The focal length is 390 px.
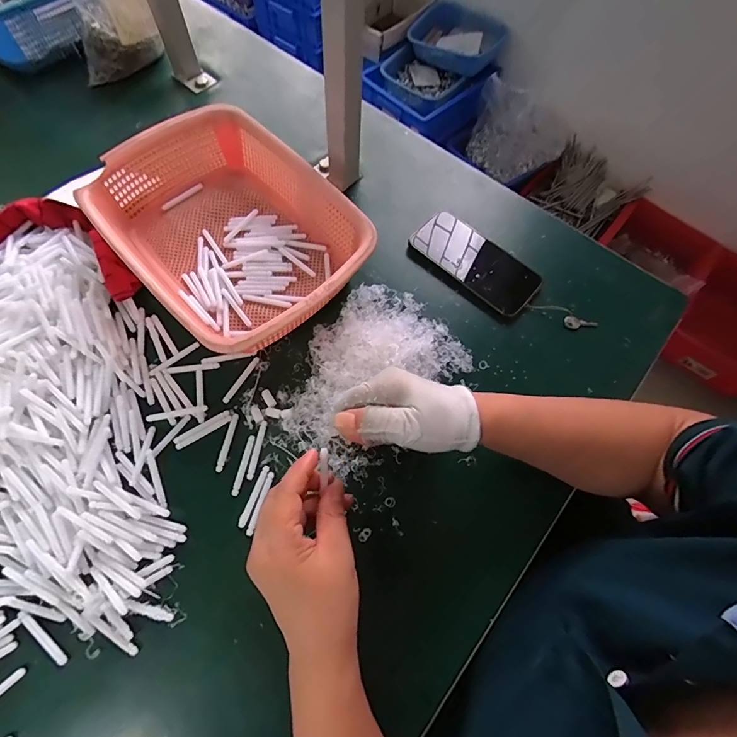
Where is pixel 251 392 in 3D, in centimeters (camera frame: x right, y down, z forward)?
(-12.5, 2.5, 41.7)

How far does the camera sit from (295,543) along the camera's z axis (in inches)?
10.36

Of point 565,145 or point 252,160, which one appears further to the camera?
point 565,145

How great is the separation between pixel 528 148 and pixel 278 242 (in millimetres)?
1081

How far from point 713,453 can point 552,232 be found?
0.325 meters

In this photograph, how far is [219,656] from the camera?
1.080ft

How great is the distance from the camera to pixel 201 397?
41.2 cm

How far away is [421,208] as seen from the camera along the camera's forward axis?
515mm

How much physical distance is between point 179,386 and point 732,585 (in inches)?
18.01

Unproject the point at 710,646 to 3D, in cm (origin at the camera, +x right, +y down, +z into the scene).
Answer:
(15.2, 12.4, 17.4)

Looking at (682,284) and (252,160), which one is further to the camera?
(682,284)

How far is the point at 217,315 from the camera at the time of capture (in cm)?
43.7

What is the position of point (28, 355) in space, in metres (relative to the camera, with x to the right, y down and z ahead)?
(-0.342, -0.013, 0.395)

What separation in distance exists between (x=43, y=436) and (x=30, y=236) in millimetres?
249

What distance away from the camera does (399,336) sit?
1.375 feet

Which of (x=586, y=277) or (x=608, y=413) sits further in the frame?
(x=586, y=277)

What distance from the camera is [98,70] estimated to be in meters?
0.566

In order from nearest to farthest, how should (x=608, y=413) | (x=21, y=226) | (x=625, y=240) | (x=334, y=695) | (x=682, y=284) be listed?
1. (x=334, y=695)
2. (x=608, y=413)
3. (x=21, y=226)
4. (x=682, y=284)
5. (x=625, y=240)

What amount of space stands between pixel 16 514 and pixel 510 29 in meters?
1.432

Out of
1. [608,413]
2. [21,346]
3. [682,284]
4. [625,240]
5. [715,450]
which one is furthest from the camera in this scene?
[625,240]

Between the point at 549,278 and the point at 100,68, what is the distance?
691mm

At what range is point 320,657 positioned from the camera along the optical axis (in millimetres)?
255

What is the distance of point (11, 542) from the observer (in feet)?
1.139
